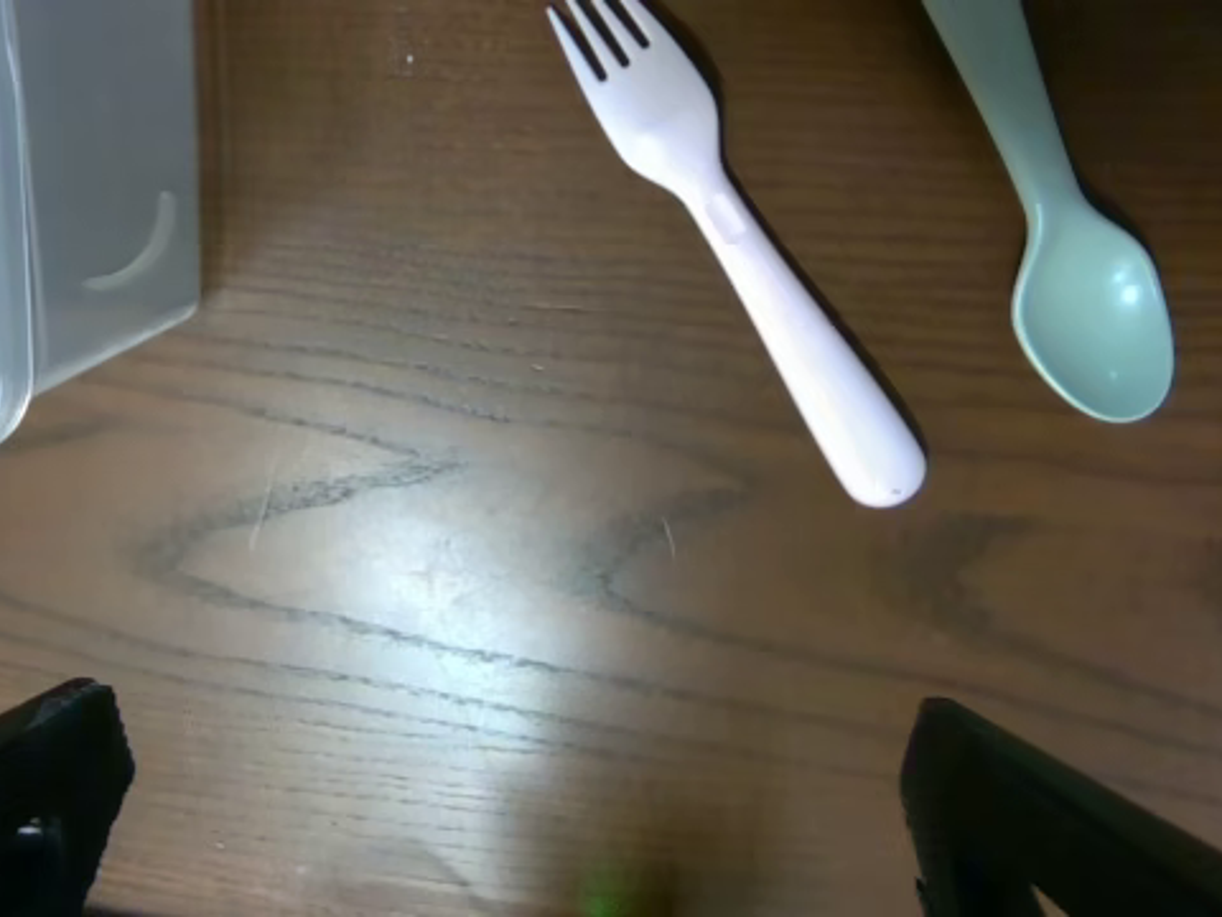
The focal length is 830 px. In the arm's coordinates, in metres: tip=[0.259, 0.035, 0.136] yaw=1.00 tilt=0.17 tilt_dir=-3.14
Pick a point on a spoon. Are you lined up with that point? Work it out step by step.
Spoon: pixel (1088, 301)
Where the gripper would land: (553, 431)
Gap right in the picture ~ 0.131 m
Gap up in the picture ~ 0.041 m
Picture right, in the arm's axes = (cos(yaw), sin(yaw)) = (cos(1.00), sin(1.00)) = (0.540, 0.841)
Picture up, in the arm's axes = (-sin(yaw), cos(yaw)) = (-0.841, 0.540)
Move = gap right * picture right + gap up * picture up = 0.131 * (0.540, 0.841) + 0.041 * (-0.841, 0.540) = (0.036, 0.132) m
Target = tip + move = (0.259, 0.035) + (0.036, 0.132) = (0.295, 0.167) m
Distance to move = sqrt(0.036**2 + 0.132**2) = 0.137 m
Lined up (within 0.02 m)? 0.137 >= 0.02, so no
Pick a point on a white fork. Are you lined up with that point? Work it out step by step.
White fork: pixel (653, 105)
Where the gripper would land: (553, 431)
Gap right in the picture ~ 0.022 m
Gap up in the picture ~ 0.086 m
Picture right, in the arm's axes = (cos(yaw), sin(yaw)) = (cos(1.00), sin(1.00)) = (0.540, 0.841)
Picture up, in the arm's axes = (-sin(yaw), cos(yaw)) = (-0.841, 0.540)
Move = gap right * picture right + gap up * picture up = 0.022 * (0.540, 0.841) + 0.086 * (-0.841, 0.540) = (-0.060, 0.065) m
Target = tip + move = (0.259, 0.035) + (-0.060, 0.065) = (0.199, 0.100) m
Distance to move = sqrt((-0.060)**2 + 0.065**2) = 0.088 m
Lined up (within 0.02 m)? 0.088 >= 0.02, so no
